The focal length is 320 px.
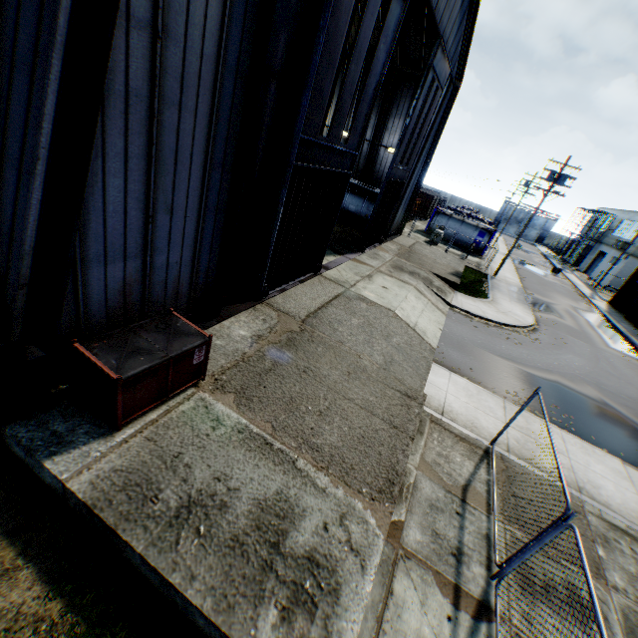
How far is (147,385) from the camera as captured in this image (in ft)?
18.2

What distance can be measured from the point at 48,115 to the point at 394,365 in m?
9.52

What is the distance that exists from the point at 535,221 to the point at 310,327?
80.6 meters

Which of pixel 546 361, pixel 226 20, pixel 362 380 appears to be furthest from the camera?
pixel 546 361

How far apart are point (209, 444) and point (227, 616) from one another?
2482mm

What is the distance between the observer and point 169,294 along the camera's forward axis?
7.31 m

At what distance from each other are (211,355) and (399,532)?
5.48 m

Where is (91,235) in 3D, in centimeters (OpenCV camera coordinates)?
(-367, -134, 514)

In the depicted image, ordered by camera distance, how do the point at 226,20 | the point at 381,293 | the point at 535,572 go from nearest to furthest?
1. the point at 226,20
2. the point at 535,572
3. the point at 381,293

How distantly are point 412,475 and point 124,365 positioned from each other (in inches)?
248

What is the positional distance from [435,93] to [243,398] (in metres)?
20.1

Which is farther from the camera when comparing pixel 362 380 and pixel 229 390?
pixel 362 380

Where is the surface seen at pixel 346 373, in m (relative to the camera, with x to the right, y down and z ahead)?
(0.76, 1.50, 8.83)

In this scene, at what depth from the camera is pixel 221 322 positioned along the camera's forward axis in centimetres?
907

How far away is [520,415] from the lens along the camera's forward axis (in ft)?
34.9

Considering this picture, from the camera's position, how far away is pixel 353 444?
680 cm

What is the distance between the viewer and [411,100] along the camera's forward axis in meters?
23.1

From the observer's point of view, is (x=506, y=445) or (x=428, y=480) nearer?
(x=428, y=480)

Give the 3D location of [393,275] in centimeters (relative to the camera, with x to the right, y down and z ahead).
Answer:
(413, -241, 1772)

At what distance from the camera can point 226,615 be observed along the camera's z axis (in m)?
3.93

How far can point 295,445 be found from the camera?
6.34m

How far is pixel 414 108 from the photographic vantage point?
15.7 m

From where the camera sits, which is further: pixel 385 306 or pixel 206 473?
pixel 385 306
